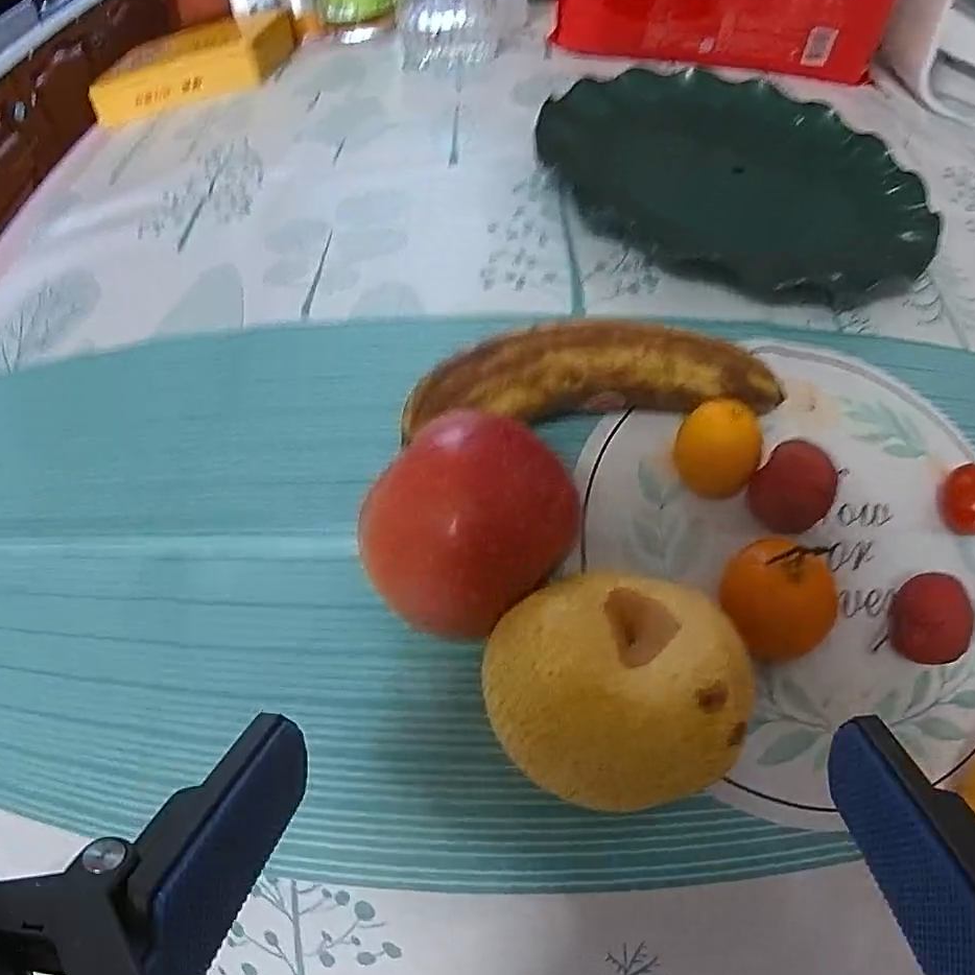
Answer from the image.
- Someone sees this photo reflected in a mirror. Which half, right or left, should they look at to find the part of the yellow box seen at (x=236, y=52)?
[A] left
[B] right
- B
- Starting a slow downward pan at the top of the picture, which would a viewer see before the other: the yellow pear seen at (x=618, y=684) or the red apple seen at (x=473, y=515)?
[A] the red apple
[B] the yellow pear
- A
